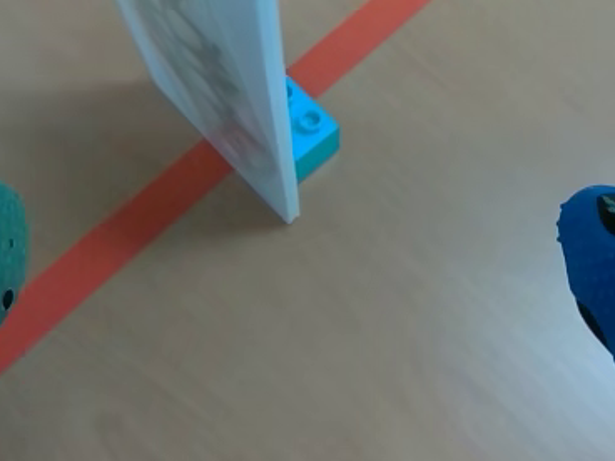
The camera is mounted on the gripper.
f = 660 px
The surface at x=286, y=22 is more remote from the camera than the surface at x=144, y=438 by 51 millimetres.
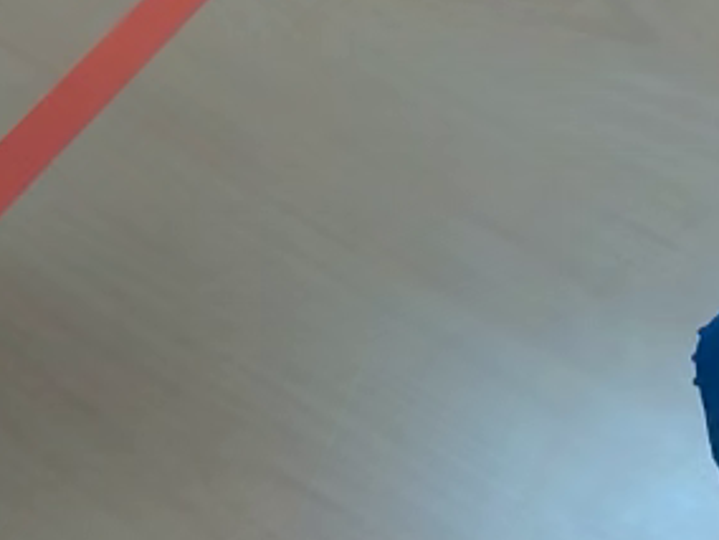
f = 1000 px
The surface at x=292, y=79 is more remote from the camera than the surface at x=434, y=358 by 51 millimetres.
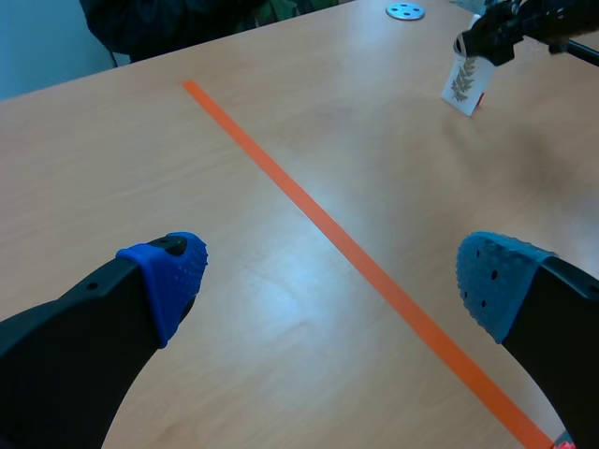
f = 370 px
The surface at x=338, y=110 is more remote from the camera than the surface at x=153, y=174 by 81 millimetres.
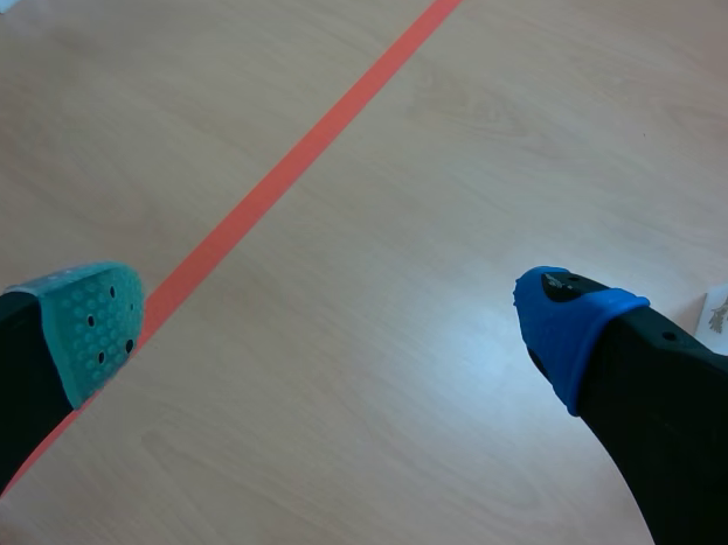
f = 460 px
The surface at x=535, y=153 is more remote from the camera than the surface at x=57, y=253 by 57 millimetres.
